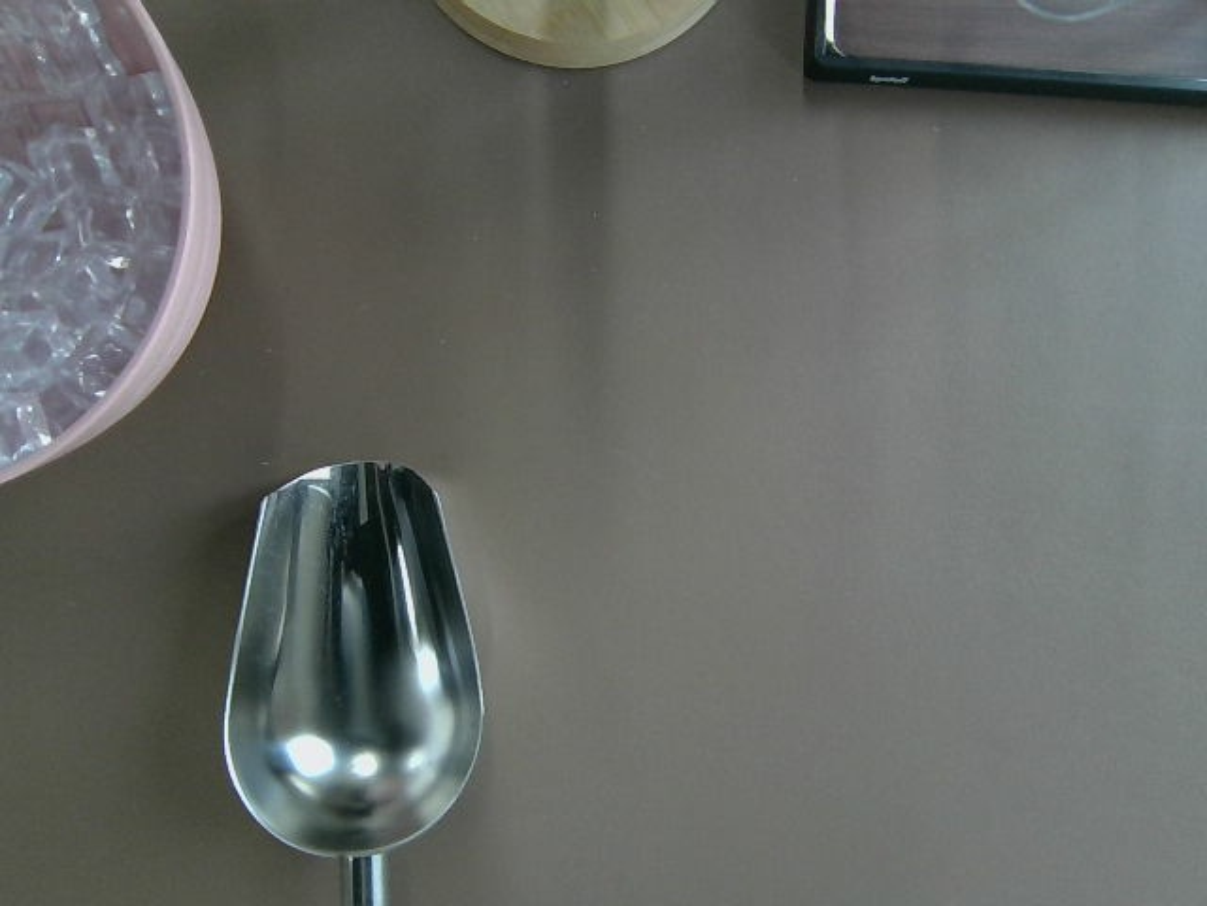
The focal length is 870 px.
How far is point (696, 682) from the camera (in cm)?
37.4
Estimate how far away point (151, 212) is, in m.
0.30
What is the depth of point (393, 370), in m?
0.37
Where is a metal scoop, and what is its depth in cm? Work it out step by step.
Position in the image: (353, 697)
Endpoints: (335, 856), (387, 464)
Span in the image = √((387 − 335)² + (856 − 464)²) = 395 px
True span ≈ 14.9 cm
Depth = focal length × true span / span in the image = 870 × 14.9 / 395 = 32.8 cm
